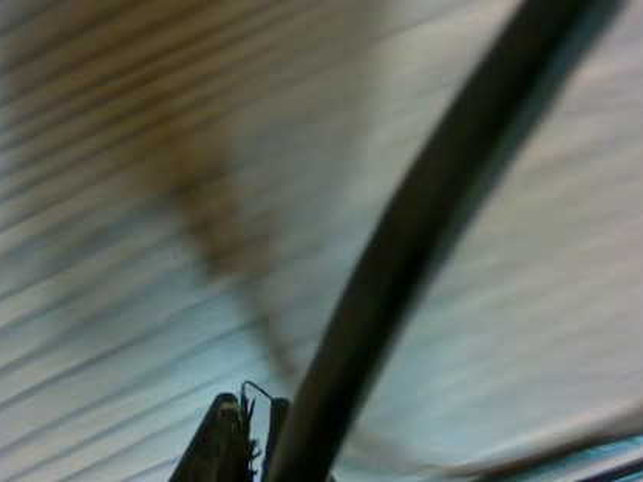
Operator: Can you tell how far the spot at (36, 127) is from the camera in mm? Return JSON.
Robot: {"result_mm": 89}
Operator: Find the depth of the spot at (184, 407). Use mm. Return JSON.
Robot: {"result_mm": 128}
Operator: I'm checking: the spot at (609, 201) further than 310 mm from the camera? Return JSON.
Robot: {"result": false}
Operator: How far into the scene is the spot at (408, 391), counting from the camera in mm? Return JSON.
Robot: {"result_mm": 141}
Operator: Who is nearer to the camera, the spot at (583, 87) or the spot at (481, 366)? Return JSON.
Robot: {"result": "spot at (583, 87)"}
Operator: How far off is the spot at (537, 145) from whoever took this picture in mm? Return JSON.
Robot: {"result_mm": 114}
